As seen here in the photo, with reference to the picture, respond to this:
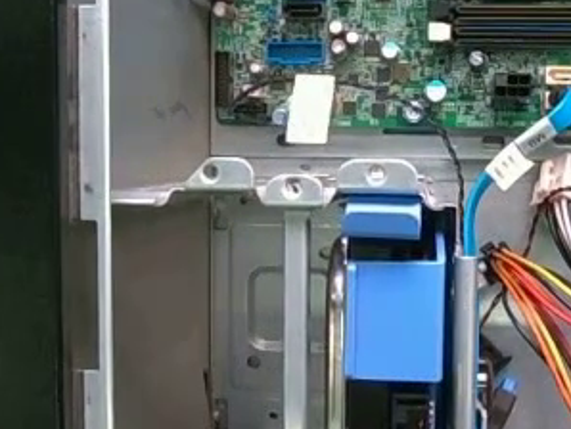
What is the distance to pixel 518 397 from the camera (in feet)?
1.020

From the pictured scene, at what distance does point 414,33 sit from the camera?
0.959 ft

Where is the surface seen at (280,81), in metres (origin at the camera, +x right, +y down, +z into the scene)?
(-0.001, -0.053, 0.301)

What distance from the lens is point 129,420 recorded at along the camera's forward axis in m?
0.234

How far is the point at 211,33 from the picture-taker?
312mm

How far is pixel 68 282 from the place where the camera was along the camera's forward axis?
162 mm

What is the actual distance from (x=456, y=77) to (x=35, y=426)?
0.200 meters

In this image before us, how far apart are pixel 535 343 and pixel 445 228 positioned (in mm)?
95

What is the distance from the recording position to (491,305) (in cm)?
30.6

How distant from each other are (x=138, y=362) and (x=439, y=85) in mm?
148

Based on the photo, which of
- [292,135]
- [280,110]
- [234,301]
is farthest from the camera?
[234,301]

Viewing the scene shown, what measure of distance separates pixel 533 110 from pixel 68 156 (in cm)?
19.2

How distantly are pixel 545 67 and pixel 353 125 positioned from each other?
0.078m

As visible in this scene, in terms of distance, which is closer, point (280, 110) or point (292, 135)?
point (292, 135)

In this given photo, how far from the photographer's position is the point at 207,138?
1.041ft

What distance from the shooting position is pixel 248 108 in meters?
0.302

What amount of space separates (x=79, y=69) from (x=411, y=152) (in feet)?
0.554

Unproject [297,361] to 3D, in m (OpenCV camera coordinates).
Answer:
(0.003, 0.033, 0.171)

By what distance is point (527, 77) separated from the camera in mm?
276

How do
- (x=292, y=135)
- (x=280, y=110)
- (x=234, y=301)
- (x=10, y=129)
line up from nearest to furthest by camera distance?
(x=10, y=129) < (x=292, y=135) < (x=280, y=110) < (x=234, y=301)

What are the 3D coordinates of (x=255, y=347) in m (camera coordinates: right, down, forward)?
(-0.012, 0.057, 0.331)

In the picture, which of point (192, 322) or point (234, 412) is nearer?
point (192, 322)

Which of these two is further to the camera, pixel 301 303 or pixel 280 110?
pixel 280 110
